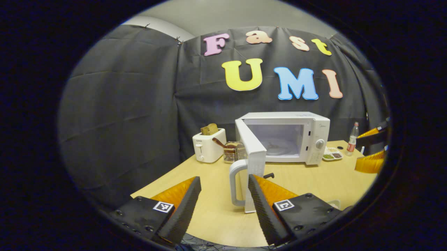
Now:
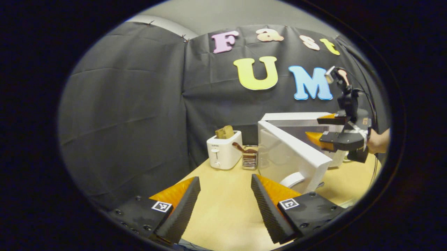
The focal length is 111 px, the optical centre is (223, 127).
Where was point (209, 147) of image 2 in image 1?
[194, 142]
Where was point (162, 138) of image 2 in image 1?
[155, 134]
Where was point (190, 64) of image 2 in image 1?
[182, 66]
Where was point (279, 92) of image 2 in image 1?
[263, 92]
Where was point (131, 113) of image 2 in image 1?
[128, 112]
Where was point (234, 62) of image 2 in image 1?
[222, 65]
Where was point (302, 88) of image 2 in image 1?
[287, 88]
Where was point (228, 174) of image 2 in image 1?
[211, 167]
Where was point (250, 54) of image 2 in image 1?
[238, 56]
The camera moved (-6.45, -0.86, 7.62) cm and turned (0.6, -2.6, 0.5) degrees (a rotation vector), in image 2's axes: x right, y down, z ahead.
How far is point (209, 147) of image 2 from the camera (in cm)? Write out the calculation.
Match in image 1: (194, 142)
Lens distortion: small
With the camera's turn undone = (194, 142) rotated by (-0.6, 2.6, -0.5) degrees = (199, 143)
Shift in x = 199 - 209 = -10 px
Pixels from centre = 199 - 223 = -24 px
Depth = (focal length * move right - pixels from centre * move ahead) / shift = (111 * (-6.45) - (-24) * 7.62) / (-10) = (-715.95 - (-182.88)) / (-10) = -533.07 / (-10) = 53.3 cm
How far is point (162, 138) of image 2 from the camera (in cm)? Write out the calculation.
Match in image 1: (155, 134)
Lens distortion: too large to triangulate
Estimated depth: about 70.9 cm
